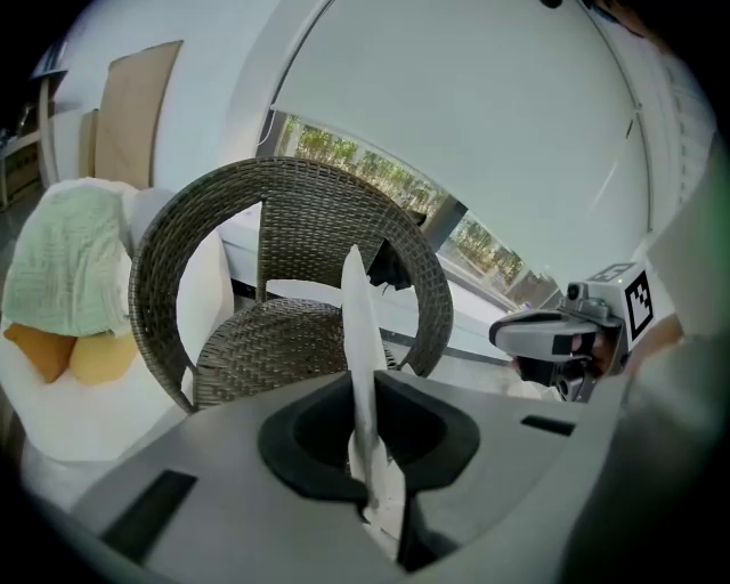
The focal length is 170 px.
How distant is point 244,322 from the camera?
1.053 ft

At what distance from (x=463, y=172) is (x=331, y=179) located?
59.8cm

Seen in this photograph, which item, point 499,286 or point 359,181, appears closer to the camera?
point 359,181

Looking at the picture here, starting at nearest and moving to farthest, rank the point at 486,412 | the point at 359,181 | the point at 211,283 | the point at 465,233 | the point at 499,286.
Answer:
the point at 486,412
the point at 359,181
the point at 211,283
the point at 465,233
the point at 499,286

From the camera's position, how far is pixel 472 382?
3.576 ft

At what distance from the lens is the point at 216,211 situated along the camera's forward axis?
0.678 feet

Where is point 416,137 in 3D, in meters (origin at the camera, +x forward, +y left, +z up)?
(0.502, -0.192, 0.573)

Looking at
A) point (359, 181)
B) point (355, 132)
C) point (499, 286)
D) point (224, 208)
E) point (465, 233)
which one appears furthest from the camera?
point (499, 286)

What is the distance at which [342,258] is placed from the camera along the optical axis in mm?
413

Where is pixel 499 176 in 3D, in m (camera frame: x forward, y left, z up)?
(0.563, -0.590, 0.508)

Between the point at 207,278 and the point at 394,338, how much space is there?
89.3 cm

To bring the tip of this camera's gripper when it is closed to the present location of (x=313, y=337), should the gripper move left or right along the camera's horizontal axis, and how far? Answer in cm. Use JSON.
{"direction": "left", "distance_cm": 13.4}

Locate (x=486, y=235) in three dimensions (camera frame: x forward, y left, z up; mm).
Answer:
(1087, -892, 409)

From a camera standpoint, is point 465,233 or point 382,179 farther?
point 465,233

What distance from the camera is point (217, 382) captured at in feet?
0.709

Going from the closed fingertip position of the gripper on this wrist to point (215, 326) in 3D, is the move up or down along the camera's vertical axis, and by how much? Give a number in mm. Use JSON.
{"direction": "down", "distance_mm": 41}

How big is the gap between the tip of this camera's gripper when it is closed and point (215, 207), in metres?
0.318

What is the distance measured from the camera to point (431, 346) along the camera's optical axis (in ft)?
1.201

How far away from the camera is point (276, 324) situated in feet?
1.196

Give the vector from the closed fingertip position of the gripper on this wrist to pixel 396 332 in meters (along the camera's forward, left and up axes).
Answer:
(0.818, -0.163, -0.177)

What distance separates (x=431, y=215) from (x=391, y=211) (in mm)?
600

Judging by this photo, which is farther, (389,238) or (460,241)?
(460,241)

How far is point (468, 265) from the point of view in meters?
1.255

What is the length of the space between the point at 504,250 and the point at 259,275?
5.382 ft

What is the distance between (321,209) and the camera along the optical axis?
341mm

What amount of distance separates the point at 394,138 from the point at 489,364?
72.07 inches
